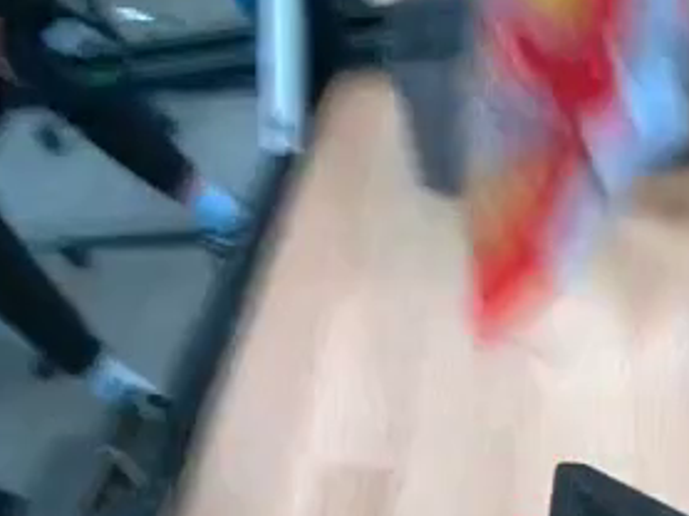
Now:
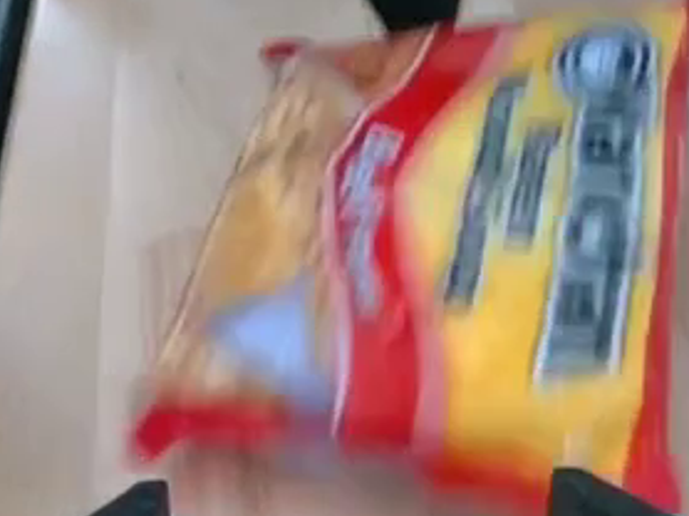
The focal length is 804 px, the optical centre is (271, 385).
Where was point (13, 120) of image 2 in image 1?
[252, 321]
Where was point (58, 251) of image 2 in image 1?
[262, 450]
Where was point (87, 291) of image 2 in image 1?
[275, 492]
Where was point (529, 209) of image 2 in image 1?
out of view
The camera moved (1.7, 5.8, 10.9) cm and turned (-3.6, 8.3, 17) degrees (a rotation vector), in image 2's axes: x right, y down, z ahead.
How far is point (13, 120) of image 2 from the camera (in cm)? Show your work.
Match in image 1: (252, 321)
Lens distortion: small
Without the rotation = (252, 321) rotated by (3.6, -8.3, -17) degrees = (109, 295)
Shift in y = 295 − 120 = 175 px
Pixels from centre = 295 − 385 = -90 px
Depth = (focal length × move down − pixels from centre × move ahead) / shift = (804 × 5.8 − (-90) × 10.9) / 175 = (4663.2 − (-981)) / 175 = 5644.2 / 175 = 32.3 cm
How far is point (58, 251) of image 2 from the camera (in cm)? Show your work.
Match in image 1: (262, 450)
Lens distortion: small
Without the rotation = (262, 450) rotated by (3.6, -8.3, -17) degrees = (159, 417)
Shift in y = 417 − 251 = 166 px
Pixels from centre = 417 − 385 = 32 px
Depth = (focal length × move down − pixels from centre × move ahead) / shift = (804 × 5.8 − 32 × 10.9) / 166 = (4663.2 − 348.8) / 166 = 4314.4 / 166 = 26.0 cm
